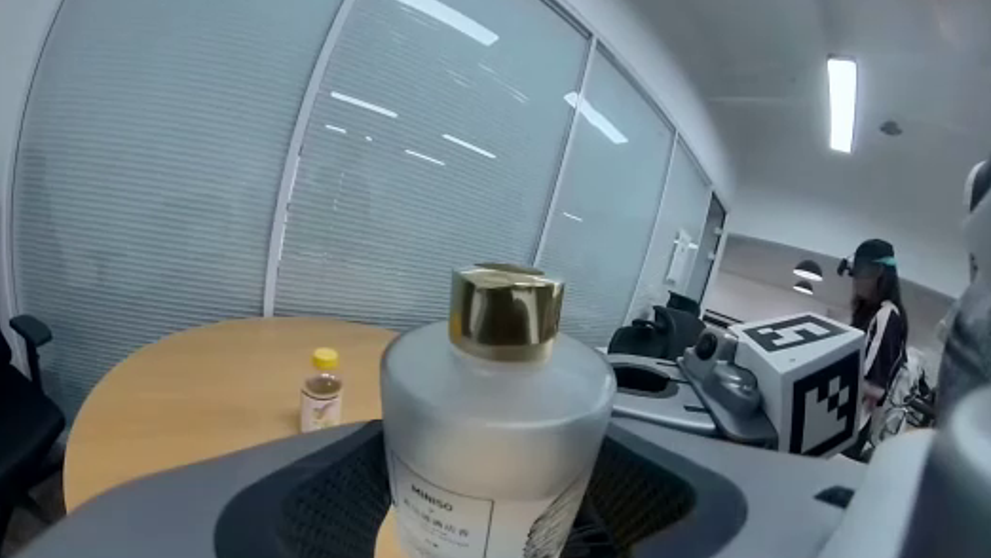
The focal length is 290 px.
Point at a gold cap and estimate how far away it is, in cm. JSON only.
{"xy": [502, 308], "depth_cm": 5.8}
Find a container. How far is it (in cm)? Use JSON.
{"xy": [494, 403], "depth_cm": 5.6}
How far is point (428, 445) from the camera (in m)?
0.057
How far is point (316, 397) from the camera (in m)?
0.402
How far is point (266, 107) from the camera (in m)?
0.664
